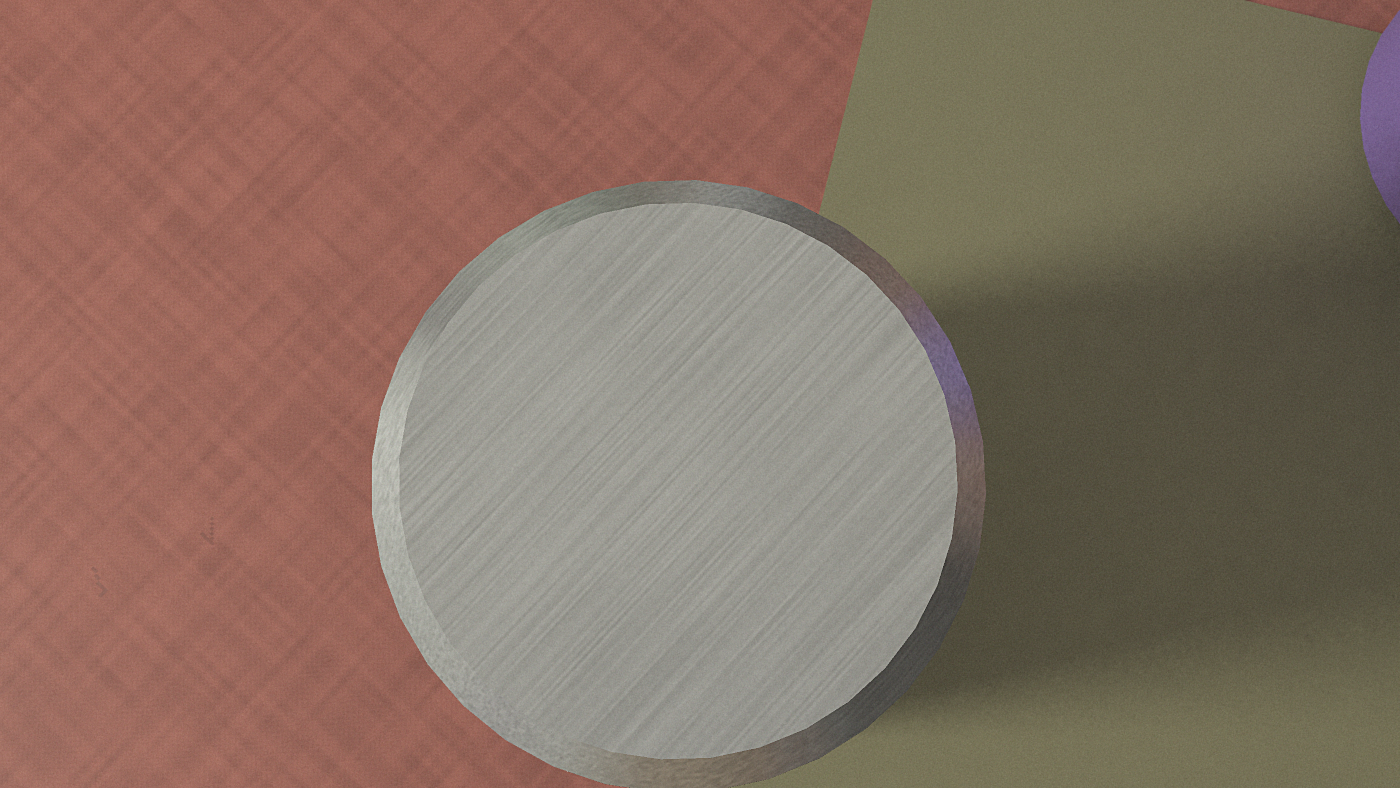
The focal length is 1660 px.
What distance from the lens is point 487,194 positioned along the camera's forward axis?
315 millimetres

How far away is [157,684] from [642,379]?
0.488ft

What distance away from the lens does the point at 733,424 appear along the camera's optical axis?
0.646 ft

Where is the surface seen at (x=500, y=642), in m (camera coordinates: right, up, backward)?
(-0.023, -0.029, -0.193)

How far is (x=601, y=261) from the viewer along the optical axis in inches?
7.87

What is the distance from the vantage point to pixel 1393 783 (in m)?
0.30

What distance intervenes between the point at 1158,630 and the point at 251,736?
0.17m

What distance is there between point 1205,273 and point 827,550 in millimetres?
148

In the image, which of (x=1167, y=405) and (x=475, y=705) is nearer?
(x=475, y=705)

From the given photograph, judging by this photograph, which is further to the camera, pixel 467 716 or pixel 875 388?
pixel 467 716

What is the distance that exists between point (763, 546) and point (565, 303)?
0.04 meters

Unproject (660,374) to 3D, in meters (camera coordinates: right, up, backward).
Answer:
(-0.005, 0.002, -0.198)

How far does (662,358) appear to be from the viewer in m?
0.20

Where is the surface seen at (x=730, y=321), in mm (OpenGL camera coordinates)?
(4, 9, -199)

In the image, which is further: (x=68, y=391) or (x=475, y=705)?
(x=68, y=391)

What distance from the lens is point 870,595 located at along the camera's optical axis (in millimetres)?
194

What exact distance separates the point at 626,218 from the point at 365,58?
0.454 ft

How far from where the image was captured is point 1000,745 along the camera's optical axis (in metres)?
0.30

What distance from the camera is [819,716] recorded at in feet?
0.63

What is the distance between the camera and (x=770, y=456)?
196mm

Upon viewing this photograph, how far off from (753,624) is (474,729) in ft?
0.40
